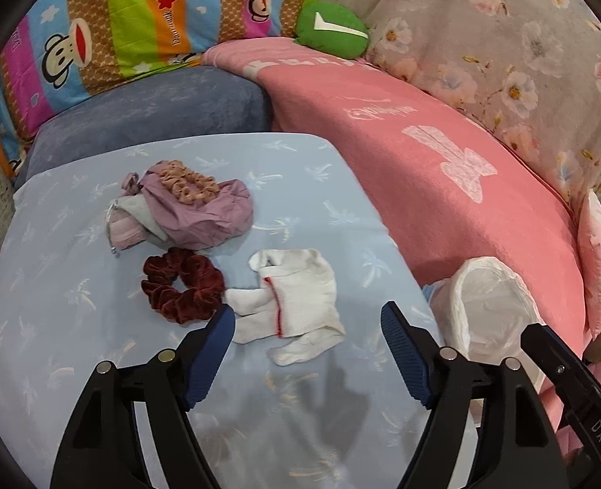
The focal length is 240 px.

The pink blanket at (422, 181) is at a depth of 0.371 m.
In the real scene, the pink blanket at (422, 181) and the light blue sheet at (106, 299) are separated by 0.481 m, point to point.
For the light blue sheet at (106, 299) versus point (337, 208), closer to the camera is the light blue sheet at (106, 299).
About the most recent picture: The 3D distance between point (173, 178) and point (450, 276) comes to 0.463 m.
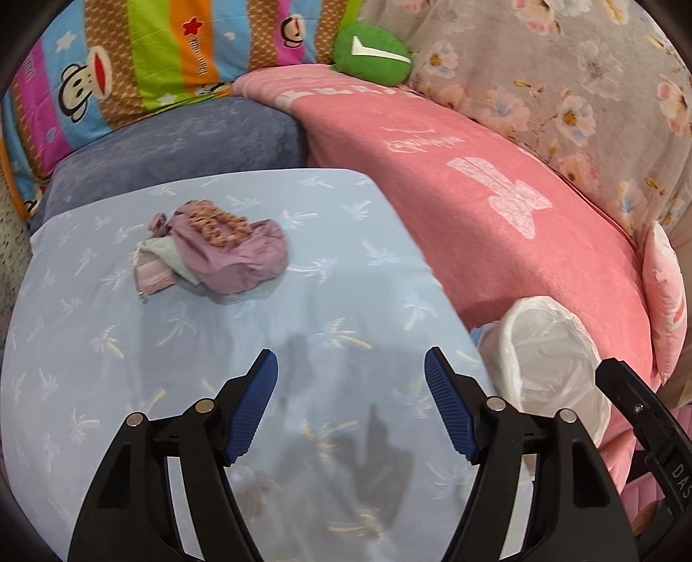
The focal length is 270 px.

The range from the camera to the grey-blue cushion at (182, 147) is 0.444 m.
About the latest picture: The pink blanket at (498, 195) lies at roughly 0.424 m from the camera.
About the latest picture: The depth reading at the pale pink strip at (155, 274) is 0.218 m.
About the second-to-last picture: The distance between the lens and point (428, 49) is 0.644 m.
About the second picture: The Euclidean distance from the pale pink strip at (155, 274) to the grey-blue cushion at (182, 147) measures 0.408 m.
